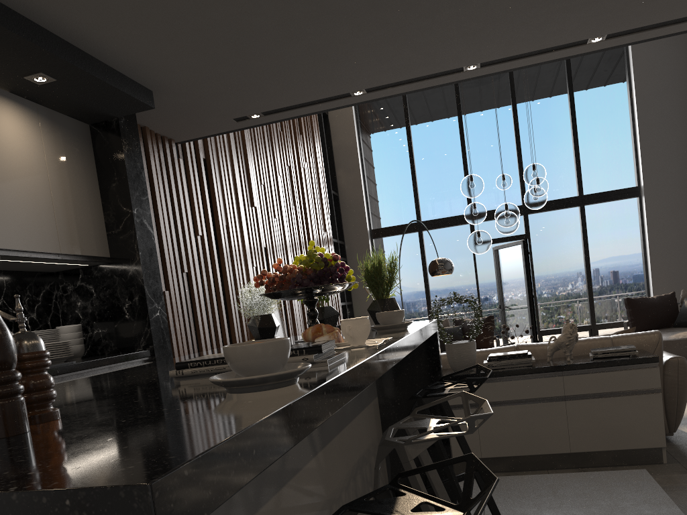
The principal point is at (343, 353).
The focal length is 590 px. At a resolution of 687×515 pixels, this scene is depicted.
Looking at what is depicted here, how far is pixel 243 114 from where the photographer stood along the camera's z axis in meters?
4.01

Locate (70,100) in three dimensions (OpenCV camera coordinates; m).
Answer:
(-1.47, -1.36, 3.17)

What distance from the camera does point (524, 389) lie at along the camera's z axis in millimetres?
3906

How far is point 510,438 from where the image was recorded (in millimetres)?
3962

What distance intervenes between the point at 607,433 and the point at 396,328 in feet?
7.99

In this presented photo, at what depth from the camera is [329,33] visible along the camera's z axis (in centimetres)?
299

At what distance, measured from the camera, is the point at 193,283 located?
440cm

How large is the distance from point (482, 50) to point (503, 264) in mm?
7051

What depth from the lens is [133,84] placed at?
324 centimetres

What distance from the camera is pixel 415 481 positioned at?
53.9 inches

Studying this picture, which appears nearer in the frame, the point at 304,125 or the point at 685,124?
the point at 304,125

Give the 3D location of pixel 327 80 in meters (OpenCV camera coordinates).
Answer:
(-0.10, -1.67, 3.60)

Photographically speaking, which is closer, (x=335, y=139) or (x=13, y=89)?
(x=13, y=89)

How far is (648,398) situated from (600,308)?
6217 millimetres

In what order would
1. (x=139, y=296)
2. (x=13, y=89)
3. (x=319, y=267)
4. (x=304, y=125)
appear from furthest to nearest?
1. (x=304, y=125)
2. (x=139, y=296)
3. (x=13, y=89)
4. (x=319, y=267)

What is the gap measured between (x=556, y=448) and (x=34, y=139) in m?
3.60

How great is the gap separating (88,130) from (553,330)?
7.86 metres

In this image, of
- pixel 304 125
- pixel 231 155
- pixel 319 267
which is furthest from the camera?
pixel 304 125

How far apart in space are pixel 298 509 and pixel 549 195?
914cm

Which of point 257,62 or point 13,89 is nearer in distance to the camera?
point 13,89

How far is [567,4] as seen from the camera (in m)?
3.01

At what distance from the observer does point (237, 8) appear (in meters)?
2.64

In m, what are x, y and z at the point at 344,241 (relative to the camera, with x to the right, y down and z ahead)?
(0.02, -1.92, 10.05)
